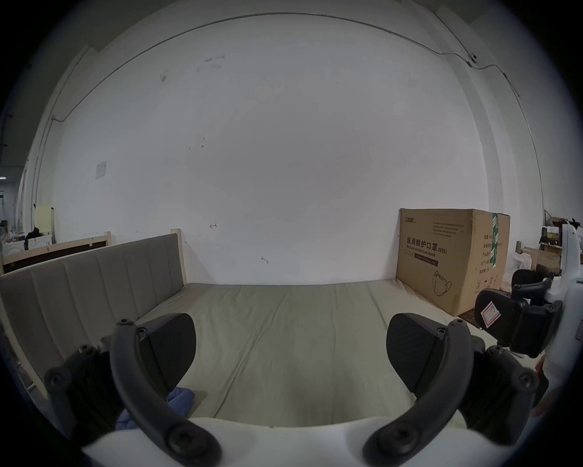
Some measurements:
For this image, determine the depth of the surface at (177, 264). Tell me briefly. The depth is 97.9 centimetres.
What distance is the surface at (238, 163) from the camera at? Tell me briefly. I'd estimate 101.7 centimetres.
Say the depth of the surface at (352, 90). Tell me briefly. 94.6 centimetres or so.
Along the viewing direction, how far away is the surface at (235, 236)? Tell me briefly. It's about 106.8 centimetres away.
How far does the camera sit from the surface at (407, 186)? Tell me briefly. About 104.8 centimetres.
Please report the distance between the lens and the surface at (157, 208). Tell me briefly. 103.2 centimetres from the camera.
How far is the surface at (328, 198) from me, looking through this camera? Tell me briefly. About 105.4 centimetres.
